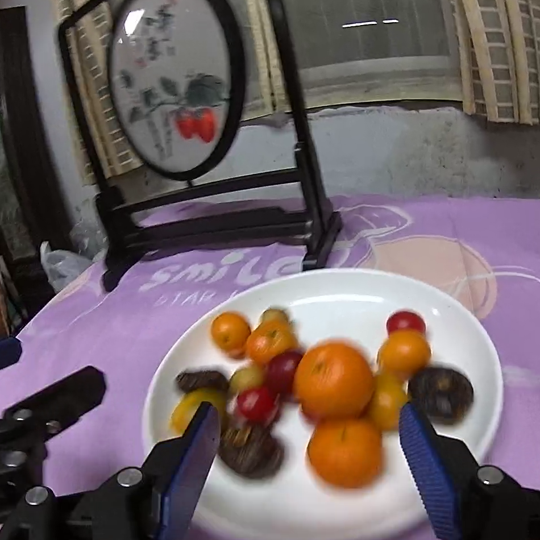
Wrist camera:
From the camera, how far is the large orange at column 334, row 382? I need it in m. 0.180 m from the camera.
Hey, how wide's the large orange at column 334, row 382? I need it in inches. That'd be about 1.8 in.
